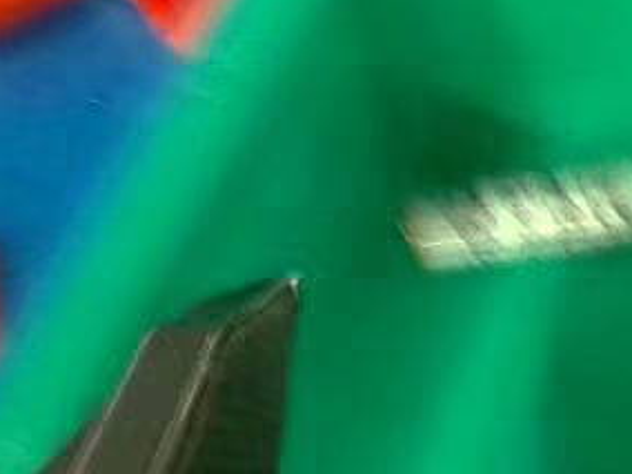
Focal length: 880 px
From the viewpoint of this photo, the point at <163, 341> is 7.6 centimeters away.
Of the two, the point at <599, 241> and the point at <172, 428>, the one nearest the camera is the point at <172, 428>.
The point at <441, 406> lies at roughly 17.0 centimeters from the camera.
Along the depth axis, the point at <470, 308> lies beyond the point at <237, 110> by 5.4 centimeters.
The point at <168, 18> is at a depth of 19.7 centimeters.
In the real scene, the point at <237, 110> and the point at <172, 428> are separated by 6.3 centimeters, point to point.
